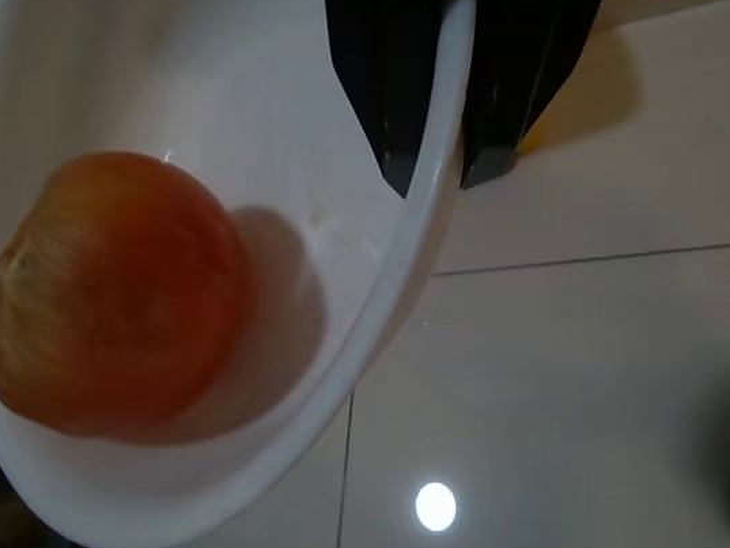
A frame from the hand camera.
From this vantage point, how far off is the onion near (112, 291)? 11.2 centimeters
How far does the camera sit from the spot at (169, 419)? 12.6 centimeters
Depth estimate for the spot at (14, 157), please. 17.1 centimeters
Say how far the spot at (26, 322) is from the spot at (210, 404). 4.3 centimeters
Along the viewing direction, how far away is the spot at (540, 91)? 7.1 centimeters
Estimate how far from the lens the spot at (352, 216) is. 12.1 centimeters
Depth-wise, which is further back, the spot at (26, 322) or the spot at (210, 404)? The spot at (210, 404)
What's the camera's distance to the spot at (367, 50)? 6.6 centimeters
